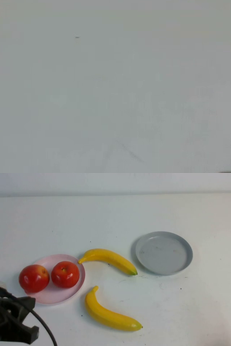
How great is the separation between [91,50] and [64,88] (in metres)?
0.05

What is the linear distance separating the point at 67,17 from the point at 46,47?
1.91 inches

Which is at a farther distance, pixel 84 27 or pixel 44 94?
pixel 84 27

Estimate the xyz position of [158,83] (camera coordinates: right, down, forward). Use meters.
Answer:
(0.031, -0.002, 0.402)

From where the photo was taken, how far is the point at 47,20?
1.490ft

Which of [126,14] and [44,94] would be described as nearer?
[44,94]

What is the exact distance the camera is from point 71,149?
1.114ft

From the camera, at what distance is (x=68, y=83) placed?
0.39 m

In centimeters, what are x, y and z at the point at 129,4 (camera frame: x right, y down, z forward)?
(1.2, -7.3, 48.7)

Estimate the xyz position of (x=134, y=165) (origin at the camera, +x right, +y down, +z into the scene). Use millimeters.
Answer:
(12, 49, 335)

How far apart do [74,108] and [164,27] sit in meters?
0.13

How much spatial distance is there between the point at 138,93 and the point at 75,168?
87 mm

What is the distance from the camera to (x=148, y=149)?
34.7 centimetres

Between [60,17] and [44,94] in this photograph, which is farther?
[60,17]

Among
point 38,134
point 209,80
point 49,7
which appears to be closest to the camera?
point 38,134

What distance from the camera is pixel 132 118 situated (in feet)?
1.21

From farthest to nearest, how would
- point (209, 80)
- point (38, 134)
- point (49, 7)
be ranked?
point (49, 7), point (209, 80), point (38, 134)

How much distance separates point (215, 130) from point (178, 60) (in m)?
0.08

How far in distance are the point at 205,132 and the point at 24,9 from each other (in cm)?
19.6

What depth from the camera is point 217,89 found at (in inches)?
15.91

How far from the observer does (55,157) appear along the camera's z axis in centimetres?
33.3

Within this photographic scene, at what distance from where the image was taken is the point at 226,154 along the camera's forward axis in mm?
352

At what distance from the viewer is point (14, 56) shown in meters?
0.41
